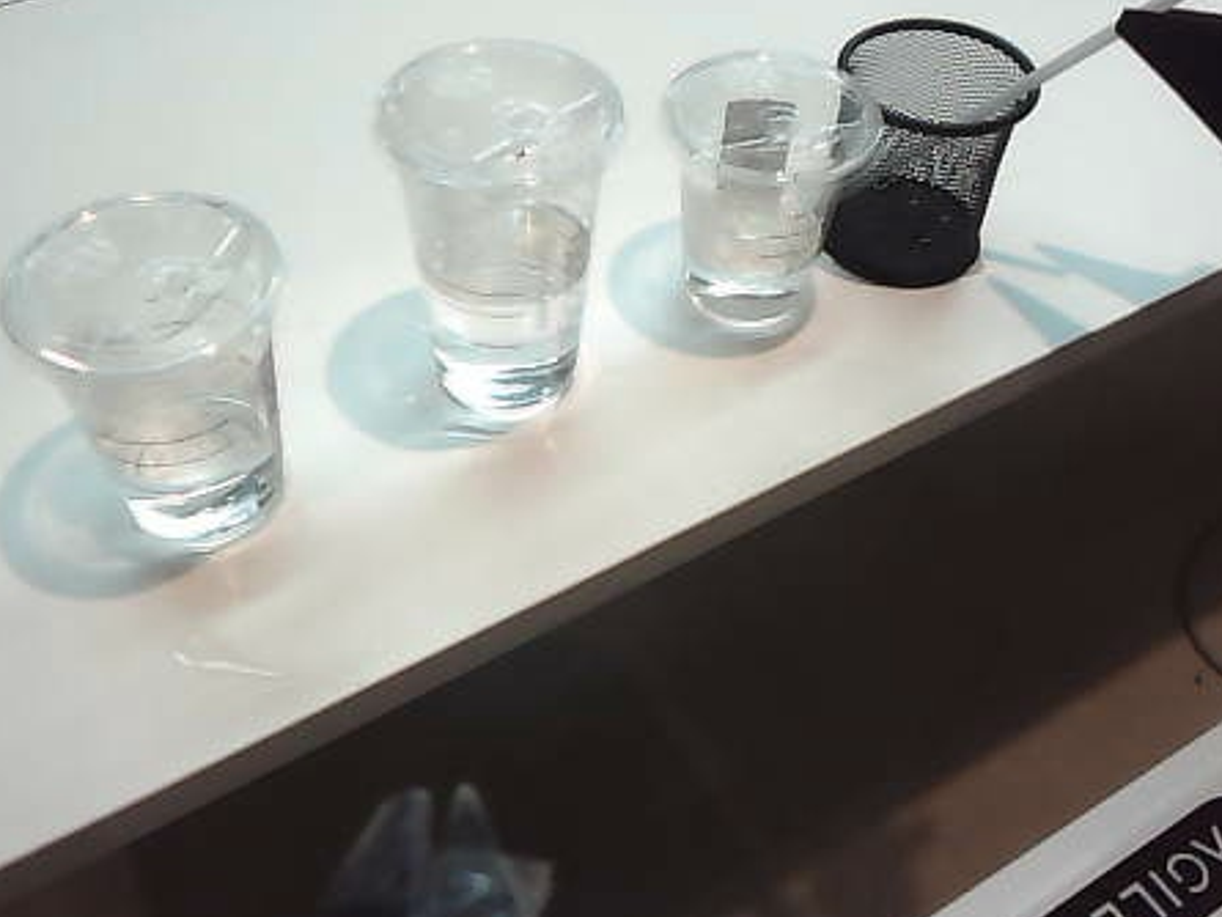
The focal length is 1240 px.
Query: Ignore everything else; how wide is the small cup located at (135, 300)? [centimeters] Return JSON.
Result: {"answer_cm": 8.1}
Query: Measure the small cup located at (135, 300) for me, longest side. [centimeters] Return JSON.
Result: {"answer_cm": 13.4}
